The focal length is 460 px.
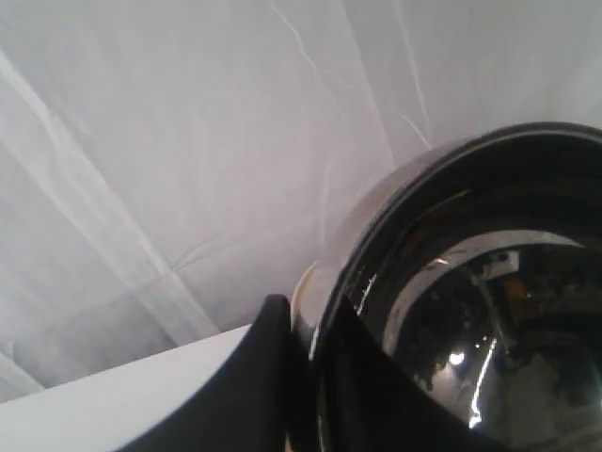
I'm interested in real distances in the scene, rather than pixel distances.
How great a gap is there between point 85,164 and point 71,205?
5.2cm

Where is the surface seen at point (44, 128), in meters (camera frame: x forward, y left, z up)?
(0.428, 0.233, 0.070)

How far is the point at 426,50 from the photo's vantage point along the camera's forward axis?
417 mm

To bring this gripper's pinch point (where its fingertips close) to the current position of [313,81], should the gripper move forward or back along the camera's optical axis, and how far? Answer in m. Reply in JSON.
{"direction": "forward", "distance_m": 0.304}

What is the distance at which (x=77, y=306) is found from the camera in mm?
546

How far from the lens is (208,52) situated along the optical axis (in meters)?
0.402

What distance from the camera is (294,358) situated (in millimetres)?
91

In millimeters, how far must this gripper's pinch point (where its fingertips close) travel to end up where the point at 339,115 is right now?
346

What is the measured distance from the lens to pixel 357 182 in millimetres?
487

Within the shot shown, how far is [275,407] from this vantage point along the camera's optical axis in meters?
0.072

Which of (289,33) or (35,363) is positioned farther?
(35,363)

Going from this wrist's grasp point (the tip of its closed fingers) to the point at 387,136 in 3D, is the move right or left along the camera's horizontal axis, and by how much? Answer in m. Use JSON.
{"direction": "right", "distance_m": 0.086}

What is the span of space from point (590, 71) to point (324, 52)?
0.834ft

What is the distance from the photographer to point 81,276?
52.3 cm

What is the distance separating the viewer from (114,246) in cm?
50.4

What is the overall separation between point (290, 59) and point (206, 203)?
6.77 inches

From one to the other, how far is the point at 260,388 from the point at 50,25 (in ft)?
1.328

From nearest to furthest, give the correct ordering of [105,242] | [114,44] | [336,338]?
1. [336,338]
2. [114,44]
3. [105,242]

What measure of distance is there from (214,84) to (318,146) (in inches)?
4.54

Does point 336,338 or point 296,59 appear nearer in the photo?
point 336,338

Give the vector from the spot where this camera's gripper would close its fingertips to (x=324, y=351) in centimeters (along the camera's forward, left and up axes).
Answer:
(-3.1, -0.3, 0.4)

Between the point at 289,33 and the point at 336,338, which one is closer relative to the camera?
the point at 336,338

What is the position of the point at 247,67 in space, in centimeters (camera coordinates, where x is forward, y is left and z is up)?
(41.2, 4.6, 12.2)

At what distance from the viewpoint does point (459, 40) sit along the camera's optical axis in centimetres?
41.4

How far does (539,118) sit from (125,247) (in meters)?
0.450

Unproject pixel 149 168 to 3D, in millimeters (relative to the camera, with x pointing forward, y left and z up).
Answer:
(457, 148, 36)

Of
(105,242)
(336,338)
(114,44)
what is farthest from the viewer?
(105,242)
